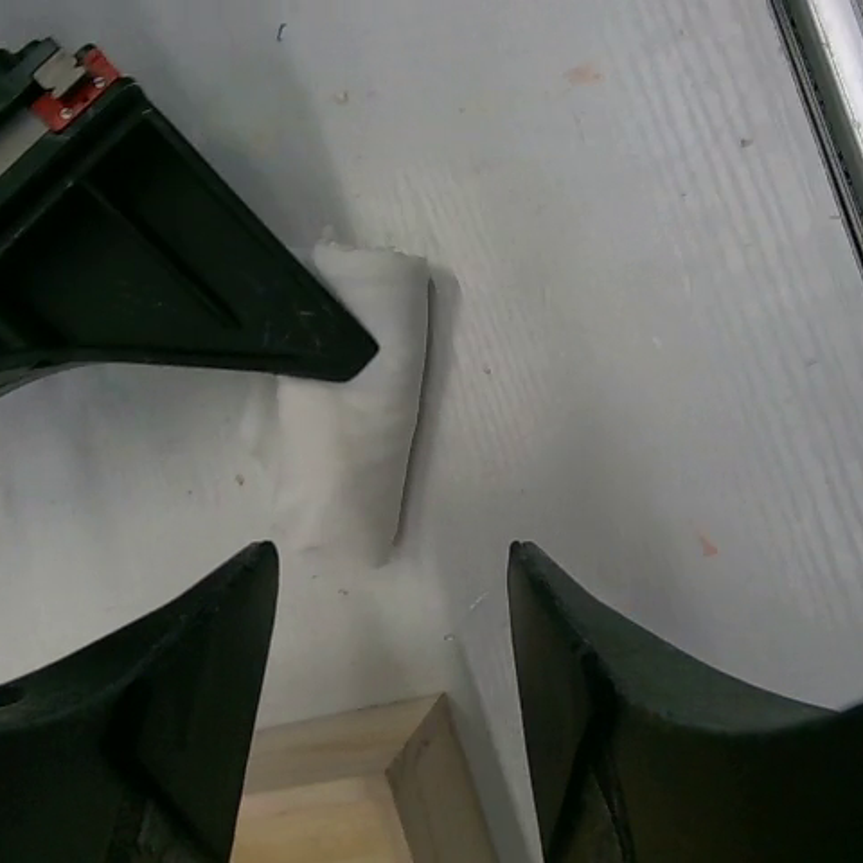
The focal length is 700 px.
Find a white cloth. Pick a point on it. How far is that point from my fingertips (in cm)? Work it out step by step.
Where the fingertips would meet: pixel (395, 553), depth: about 14.8 cm
White cloth: pixel (340, 448), depth: about 20.3 cm
Ahead = object depth - fingertip depth = 20.3 - 14.8 = 5.5 cm
Right of the fingertips: about -1.9 cm
Down from the fingertips: about -2.1 cm
Straight-line distance = sqrt(ahead^2 + right^2 + down^2) = sqrt(5.5^2 + (-1.9)^2 + (-2.1)^2) = 6.2 cm
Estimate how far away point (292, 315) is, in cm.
18.4
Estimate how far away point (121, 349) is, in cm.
17.4
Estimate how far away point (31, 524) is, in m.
0.255
